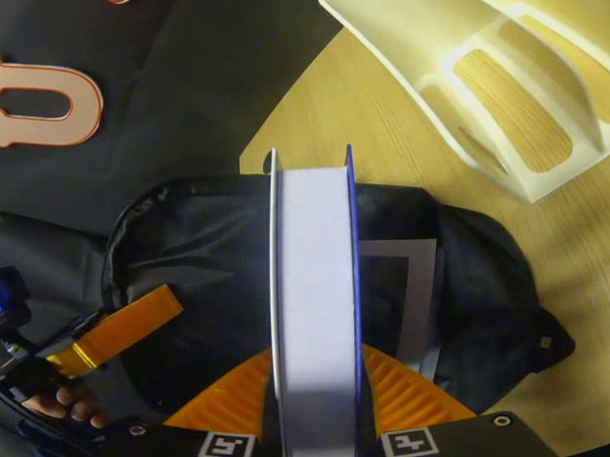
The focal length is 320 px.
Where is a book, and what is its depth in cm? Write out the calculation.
Pixel: (315, 302)
Edges: (271, 321), (361, 320)
Size in pixels = sqrt((361 - 271)**2 + (321 - 320)**2) = 90 px
Real size ~ 3.4 cm
Depth = focal length * real size / size in pixels = 320 * 3.4 / 90 = 12.1 cm
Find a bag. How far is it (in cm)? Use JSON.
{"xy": [206, 272], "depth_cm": 20.5}
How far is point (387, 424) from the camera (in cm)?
7.5
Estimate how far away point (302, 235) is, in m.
0.12
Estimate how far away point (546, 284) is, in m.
0.20
